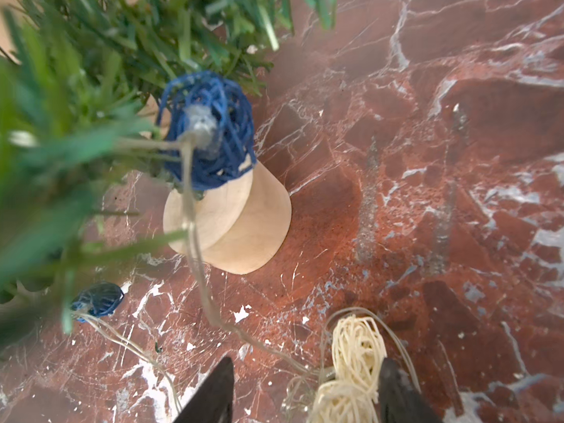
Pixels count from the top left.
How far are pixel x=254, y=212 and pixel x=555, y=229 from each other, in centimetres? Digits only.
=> 15.6
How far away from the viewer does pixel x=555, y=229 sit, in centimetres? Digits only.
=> 11.2
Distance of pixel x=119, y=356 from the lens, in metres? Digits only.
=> 0.241
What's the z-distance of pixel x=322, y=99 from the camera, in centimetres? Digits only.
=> 23.1
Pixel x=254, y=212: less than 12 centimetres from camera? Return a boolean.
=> false
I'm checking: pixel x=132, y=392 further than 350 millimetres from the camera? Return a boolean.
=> false
